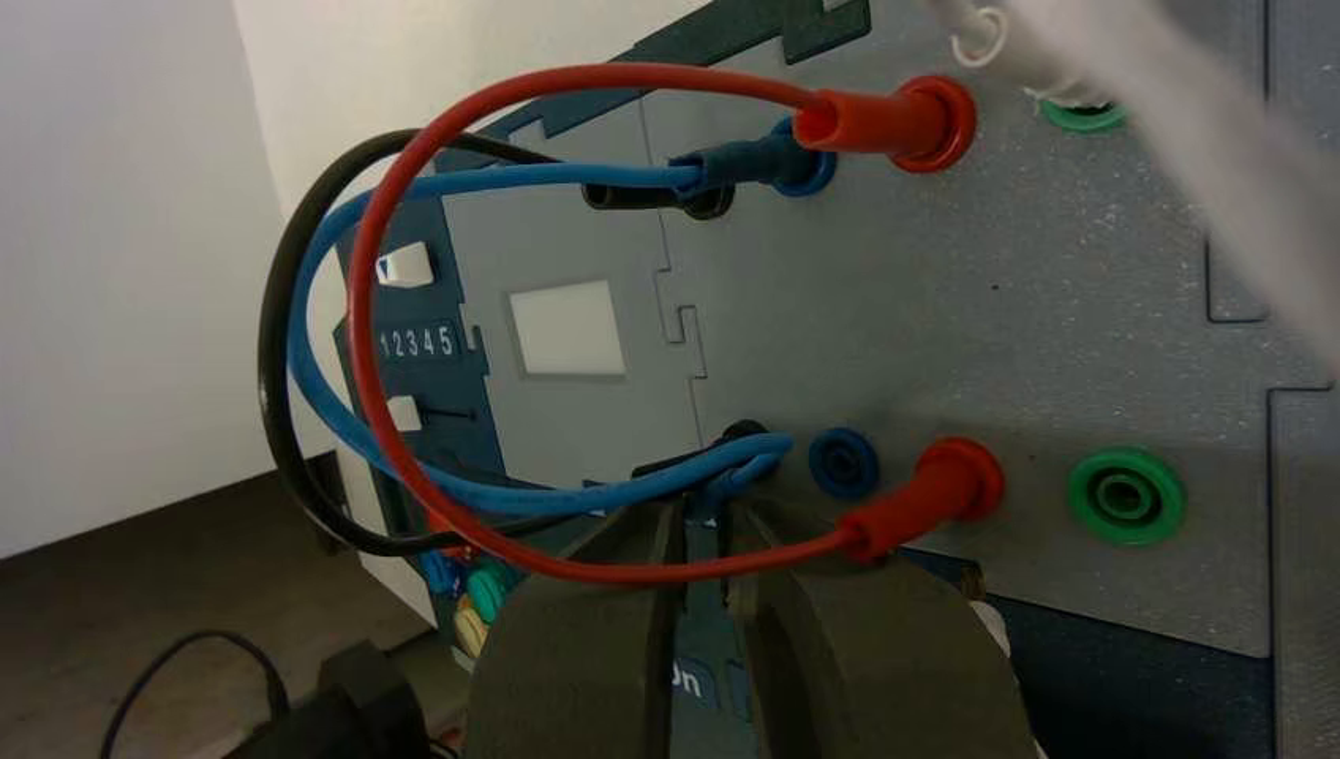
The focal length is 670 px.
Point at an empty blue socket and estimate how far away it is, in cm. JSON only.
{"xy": [844, 462], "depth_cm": 12.7}
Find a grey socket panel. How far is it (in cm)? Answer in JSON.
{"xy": [1012, 291], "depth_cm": 9.9}
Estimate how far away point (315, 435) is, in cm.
67.5
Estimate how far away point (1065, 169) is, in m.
0.091
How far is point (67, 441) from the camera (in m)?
0.545
